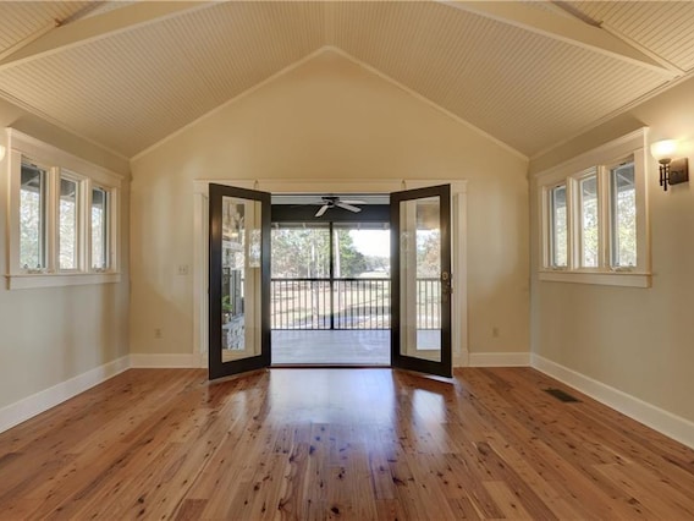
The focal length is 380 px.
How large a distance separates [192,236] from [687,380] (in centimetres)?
441

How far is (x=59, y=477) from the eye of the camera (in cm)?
199

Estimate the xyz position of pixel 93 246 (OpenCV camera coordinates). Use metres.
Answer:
(-2.54, -0.14, 3.66)

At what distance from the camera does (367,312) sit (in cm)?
753

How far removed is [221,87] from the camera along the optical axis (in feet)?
12.8

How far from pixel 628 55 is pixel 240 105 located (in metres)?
3.53

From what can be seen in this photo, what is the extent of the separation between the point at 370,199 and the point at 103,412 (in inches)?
196

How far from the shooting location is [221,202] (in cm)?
387

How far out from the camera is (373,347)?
17.4ft

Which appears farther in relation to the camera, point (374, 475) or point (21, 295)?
point (21, 295)

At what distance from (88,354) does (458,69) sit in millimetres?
4364

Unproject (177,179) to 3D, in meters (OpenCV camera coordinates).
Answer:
(-1.93, -0.93, 4.21)

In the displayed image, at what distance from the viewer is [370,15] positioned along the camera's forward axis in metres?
3.46

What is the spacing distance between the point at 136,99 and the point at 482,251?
3824 millimetres

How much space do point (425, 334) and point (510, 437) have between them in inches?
64.1

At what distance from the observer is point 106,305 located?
3.75 metres

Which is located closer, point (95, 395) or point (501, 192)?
point (95, 395)

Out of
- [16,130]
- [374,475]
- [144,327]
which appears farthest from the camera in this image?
[144,327]

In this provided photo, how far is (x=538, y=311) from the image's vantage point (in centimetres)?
422

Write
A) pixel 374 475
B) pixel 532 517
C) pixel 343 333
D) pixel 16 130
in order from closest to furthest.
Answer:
pixel 532 517 < pixel 374 475 < pixel 16 130 < pixel 343 333

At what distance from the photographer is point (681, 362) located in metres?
2.59

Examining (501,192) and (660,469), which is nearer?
(660,469)

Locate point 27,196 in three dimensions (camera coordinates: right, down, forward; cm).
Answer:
(-255, -51, 289)
